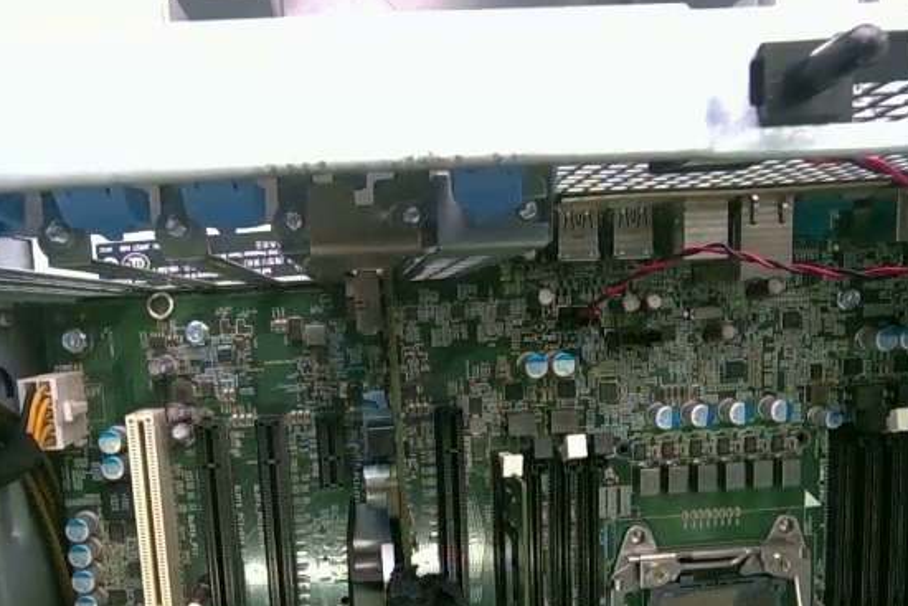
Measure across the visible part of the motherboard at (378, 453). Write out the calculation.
Actual size ~ 26.8 cm
Edges: (88, 443), (832, 471)
Size in the image = sqrt((832 - 88)**2 + (471 - 443)**2) = 745 px
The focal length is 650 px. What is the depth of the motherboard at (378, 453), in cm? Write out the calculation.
Distance = focal length * actual size / size in the image = 650 * 26.8 / 745 = 23.4 cm
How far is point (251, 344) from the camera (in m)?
0.223
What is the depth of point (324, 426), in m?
0.224
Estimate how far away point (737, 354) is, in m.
0.230
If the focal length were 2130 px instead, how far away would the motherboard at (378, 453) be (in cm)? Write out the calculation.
Distance = focal length * actual size / size in the image = 2130 * 26.8 / 745 = 76.6 cm
